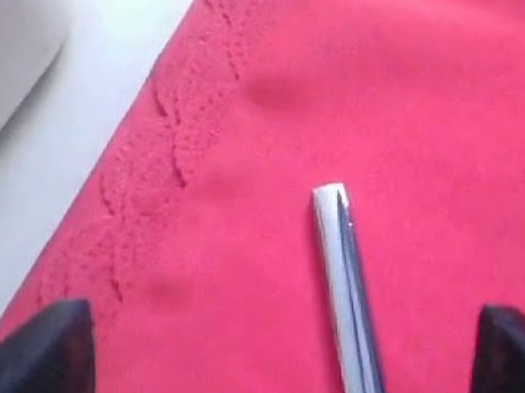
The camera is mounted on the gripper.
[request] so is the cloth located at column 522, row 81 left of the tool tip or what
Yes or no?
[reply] no
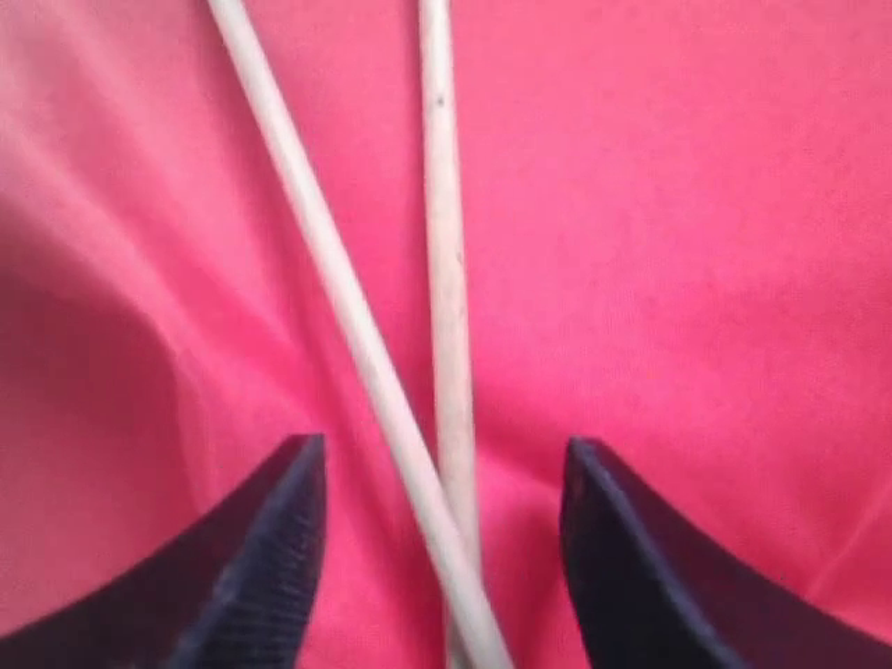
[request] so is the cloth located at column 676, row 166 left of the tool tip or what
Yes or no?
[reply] no
